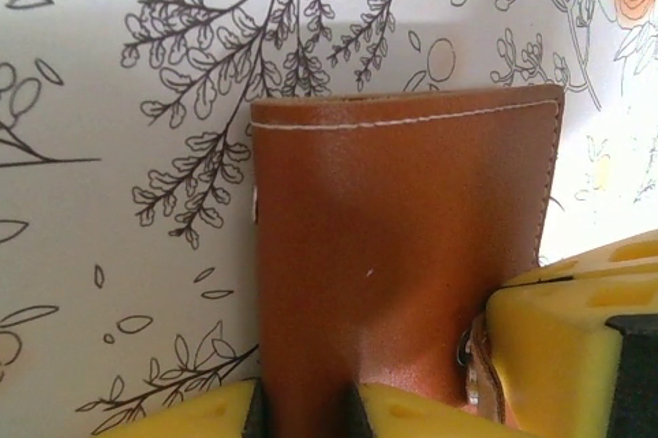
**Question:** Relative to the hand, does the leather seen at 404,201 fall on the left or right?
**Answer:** Right

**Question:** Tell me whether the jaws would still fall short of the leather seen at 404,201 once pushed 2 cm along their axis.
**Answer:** Nope

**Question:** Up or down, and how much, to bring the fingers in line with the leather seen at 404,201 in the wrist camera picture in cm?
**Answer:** Up: 3.6 cm

